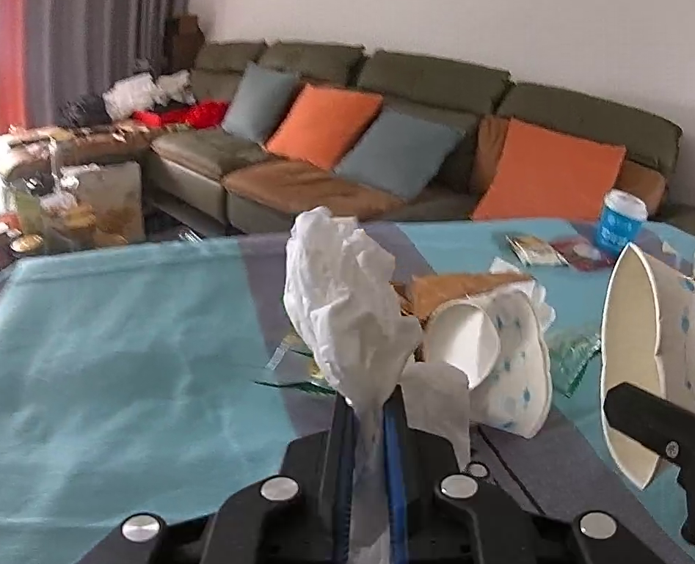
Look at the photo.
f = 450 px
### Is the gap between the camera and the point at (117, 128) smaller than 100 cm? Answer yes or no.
No

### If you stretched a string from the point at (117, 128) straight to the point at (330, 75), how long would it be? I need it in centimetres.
About 126.3 cm

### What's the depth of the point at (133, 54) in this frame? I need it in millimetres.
About 3075 mm

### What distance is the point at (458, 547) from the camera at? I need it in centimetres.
About 6.4 cm

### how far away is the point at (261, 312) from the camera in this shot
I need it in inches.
About 12.8 in

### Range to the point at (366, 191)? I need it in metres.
About 1.598 m

